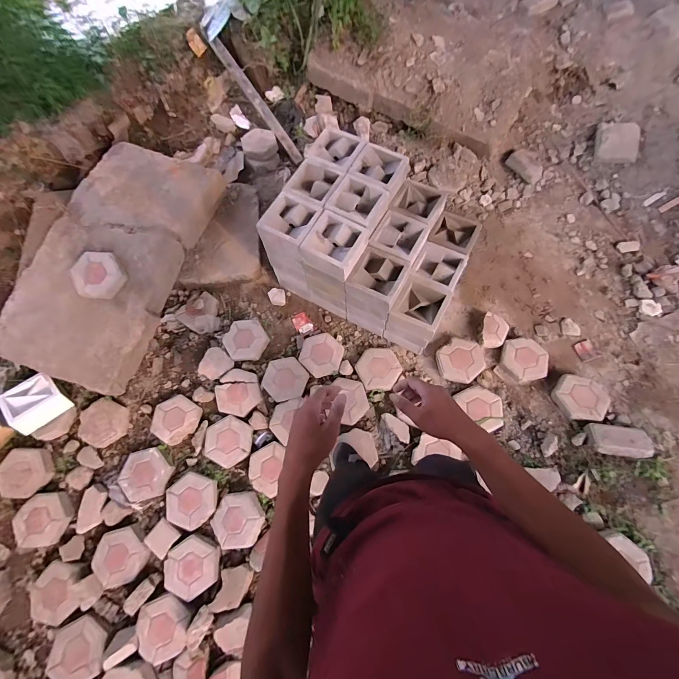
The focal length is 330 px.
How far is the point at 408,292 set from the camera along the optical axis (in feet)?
4.577

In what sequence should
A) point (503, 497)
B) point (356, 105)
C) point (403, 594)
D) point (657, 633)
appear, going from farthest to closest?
point (356, 105), point (503, 497), point (403, 594), point (657, 633)

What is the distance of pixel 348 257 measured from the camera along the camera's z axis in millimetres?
1254

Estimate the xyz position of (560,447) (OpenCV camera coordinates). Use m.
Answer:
(0.945, 0.462, 1.400)

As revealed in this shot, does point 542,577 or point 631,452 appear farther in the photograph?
point 631,452

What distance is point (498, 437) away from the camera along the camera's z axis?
4.738 ft

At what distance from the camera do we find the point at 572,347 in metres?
1.624

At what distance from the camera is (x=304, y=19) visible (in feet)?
5.970

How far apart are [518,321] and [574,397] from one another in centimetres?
43.0

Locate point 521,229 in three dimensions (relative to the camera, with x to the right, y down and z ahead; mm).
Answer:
(1018, -617, 1832)

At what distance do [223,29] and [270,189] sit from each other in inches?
35.65

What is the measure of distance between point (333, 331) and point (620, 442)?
133.0 centimetres

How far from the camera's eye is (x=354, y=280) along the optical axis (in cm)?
133.2

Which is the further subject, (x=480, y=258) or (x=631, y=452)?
(x=480, y=258)

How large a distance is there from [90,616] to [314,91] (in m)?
2.795

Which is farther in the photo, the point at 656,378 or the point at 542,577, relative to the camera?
the point at 656,378

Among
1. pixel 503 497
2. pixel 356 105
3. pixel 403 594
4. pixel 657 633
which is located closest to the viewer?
pixel 657 633

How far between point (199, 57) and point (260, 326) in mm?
1759

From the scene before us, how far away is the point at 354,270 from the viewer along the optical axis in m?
1.328

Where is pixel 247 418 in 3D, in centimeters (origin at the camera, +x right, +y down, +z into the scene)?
(-42.2, 36.6, 151.0)

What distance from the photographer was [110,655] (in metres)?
1.176

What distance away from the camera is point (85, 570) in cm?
130.3

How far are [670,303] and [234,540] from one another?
233.8 centimetres
